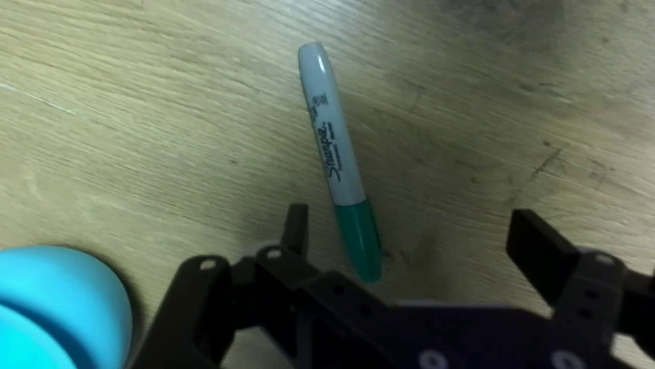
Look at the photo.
Check which of the spot at pixel x=375, y=348 and the marker at x=335, y=144 is farther from the camera. Return JSON.
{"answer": "marker at x=335, y=144"}

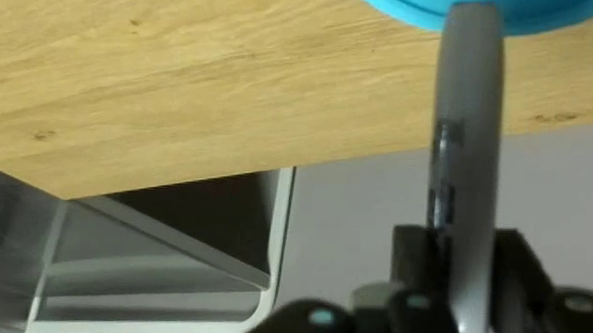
Check which of the spot at pixel x=527, y=319 and the marker at x=467, y=104 is farther from the camera. Return JSON.
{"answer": "marker at x=467, y=104"}

